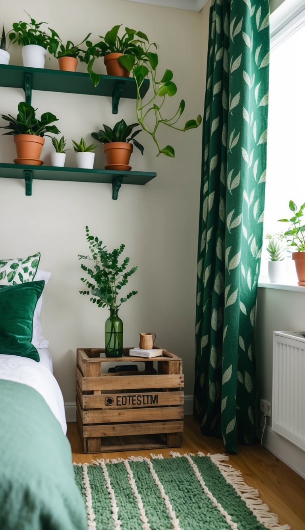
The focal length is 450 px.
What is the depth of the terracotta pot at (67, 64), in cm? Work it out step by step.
Opposite edges: (58, 63), (77, 63)
Physical size ≈ 11.0 cm
Apparent size = 77 − 58 = 19 px
Depth = focal length × physical size / apparent size = 450 × 11.0 / 19 = 260.5 cm
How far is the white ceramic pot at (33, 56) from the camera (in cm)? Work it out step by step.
Opposite edges: (21, 53), (46, 53)
Physical size ≈ 13.5 cm
Apparent size = 46 − 21 = 25 px
Depth = focal length × physical size / apparent size = 450 × 13.5 / 25 = 243.0 cm
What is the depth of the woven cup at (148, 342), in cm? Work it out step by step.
Opposite edges: (147, 333), (147, 349)
Physical size ≈ 9.1 cm
Apparent size = 349 − 333 = 16 px
Depth = focal length × physical size / apparent size = 450 × 9.1 / 16 = 255.9 cm
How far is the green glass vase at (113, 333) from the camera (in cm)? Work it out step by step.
Opposite edges: (113, 309), (113, 357)
Physical size ≈ 25.9 cm
Apparent size = 357 − 309 = 48 px
Depth = focal length × physical size / apparent size = 450 × 25.9 / 48 = 242.8 cm
